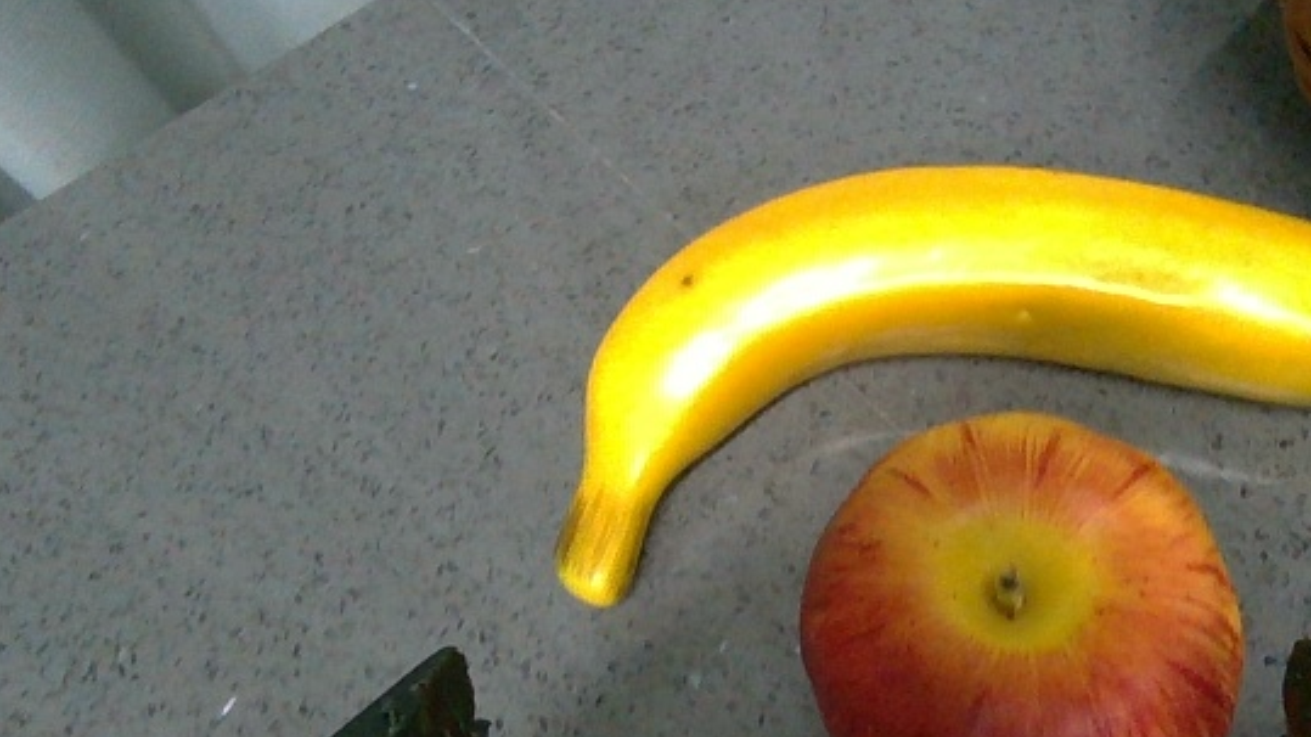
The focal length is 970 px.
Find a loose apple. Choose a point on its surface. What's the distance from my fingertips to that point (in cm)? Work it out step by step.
Where the fingertips would meet: pixel (855, 659), depth ≈ 10.2 cm
Loose apple: pixel (1020, 636), depth ≈ 13.8 cm
Ahead = object depth - fingertip depth = 13.8 - 10.2 = 3.6 cm
Right of the fingertips ≈ 2.7 cm
Down from the fingertips ≈ 0.4 cm
Straight-line distance = sqrt(ahead^2 + right^2 + down^2) = sqrt(3.6^2 + 2.7^2 + 0.4^2) = 4.5 cm
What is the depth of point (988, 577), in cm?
14.3
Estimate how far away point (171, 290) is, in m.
0.28
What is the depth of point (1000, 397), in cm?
22.5
